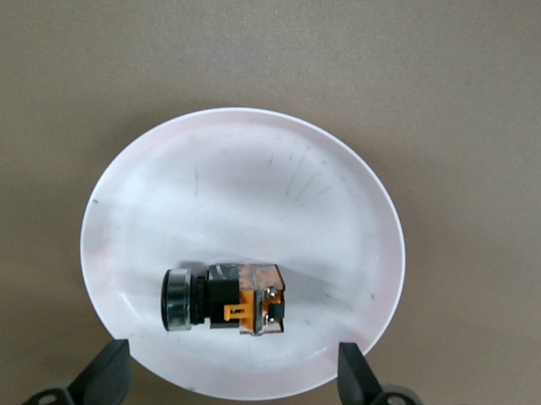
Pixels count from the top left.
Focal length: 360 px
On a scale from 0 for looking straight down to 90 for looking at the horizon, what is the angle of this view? approx. 17°
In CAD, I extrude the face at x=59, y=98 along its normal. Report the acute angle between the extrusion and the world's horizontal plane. approx. 90°
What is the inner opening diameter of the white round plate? approx. 18 centimetres
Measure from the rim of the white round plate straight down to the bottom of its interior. approx. 2 centimetres
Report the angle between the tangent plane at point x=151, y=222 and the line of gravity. approx. 84°
